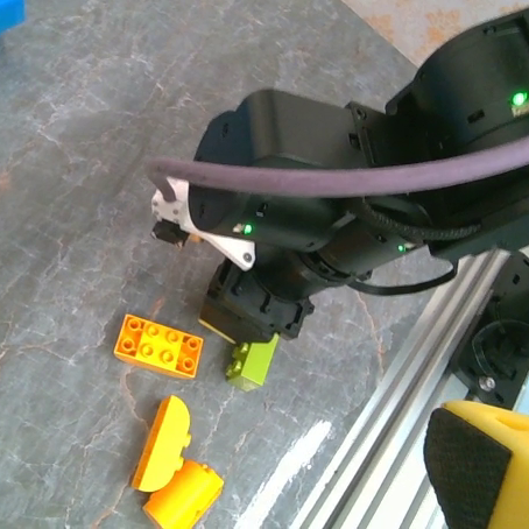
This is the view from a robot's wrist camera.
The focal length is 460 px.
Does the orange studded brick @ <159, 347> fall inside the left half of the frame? Yes
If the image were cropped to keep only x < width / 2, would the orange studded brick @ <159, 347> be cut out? No
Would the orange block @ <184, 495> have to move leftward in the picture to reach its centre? No
